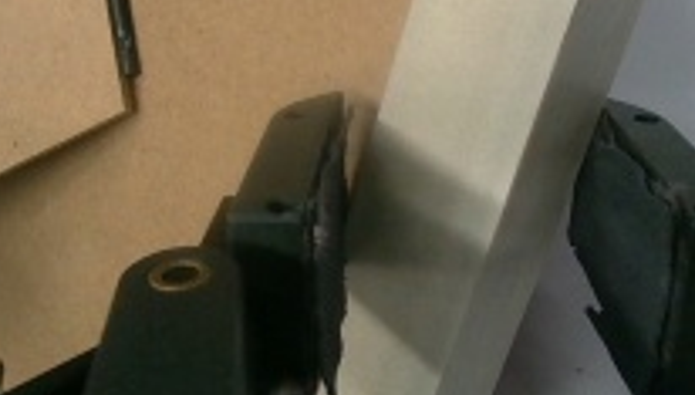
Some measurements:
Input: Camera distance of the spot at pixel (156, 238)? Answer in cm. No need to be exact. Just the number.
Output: 16
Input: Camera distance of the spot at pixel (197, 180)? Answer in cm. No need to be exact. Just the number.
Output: 14
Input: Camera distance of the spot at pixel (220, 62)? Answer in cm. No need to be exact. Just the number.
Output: 13
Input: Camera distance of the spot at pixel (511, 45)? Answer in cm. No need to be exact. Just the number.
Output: 8
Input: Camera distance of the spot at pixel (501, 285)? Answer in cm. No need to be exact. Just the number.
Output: 9
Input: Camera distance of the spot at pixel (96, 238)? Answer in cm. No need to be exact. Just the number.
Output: 17
